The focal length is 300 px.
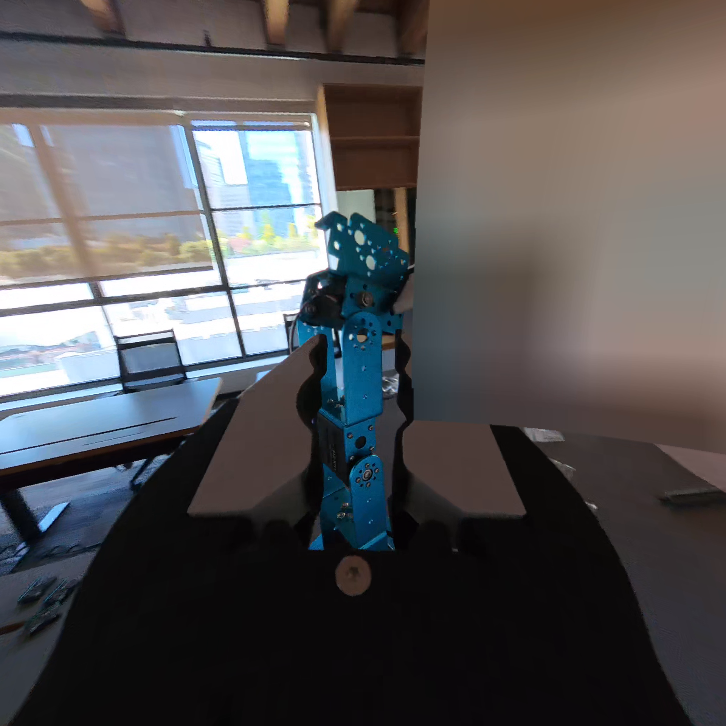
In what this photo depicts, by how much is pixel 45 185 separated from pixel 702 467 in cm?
430.7

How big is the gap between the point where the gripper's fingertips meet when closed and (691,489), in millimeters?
516

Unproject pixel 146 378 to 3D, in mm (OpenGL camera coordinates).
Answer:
(-1689, -120, -2377)

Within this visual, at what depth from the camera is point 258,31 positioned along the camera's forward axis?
260.7 centimetres

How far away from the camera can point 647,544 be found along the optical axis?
33.0cm

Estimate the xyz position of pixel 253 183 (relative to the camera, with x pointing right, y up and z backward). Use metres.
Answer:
(-1.145, 1.871, -3.176)

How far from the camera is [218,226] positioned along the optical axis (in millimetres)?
3217

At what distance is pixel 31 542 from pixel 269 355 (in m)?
2.385

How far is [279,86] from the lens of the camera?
275.3 cm

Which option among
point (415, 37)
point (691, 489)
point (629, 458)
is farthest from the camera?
point (415, 37)

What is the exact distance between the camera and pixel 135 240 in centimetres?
304.7

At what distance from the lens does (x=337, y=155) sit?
2.993 metres

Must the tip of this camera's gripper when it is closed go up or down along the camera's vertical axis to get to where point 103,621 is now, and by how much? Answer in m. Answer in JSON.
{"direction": "down", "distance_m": 0.055}

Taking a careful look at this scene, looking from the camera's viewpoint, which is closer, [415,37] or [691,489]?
[691,489]

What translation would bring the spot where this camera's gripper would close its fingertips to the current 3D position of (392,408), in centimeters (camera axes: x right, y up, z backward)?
(6.6, -11.6, -52.6)

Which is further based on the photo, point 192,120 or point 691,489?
point 192,120

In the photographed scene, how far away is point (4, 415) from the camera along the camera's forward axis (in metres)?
2.918

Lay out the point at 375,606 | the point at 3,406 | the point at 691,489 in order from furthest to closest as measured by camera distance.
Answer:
the point at 3,406, the point at 691,489, the point at 375,606

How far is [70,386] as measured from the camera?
10.796ft

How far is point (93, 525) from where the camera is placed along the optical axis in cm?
185.2

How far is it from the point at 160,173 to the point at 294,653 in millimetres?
3948

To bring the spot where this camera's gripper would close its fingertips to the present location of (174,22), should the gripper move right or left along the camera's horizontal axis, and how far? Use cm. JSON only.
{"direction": "left", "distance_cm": 151.1}

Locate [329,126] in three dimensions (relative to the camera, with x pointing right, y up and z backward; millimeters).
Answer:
(-316, 2262, -2909)

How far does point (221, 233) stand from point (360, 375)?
12.142 feet

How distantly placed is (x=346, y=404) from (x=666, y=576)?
0.383 meters

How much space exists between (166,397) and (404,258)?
2158mm

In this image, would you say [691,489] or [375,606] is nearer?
[375,606]
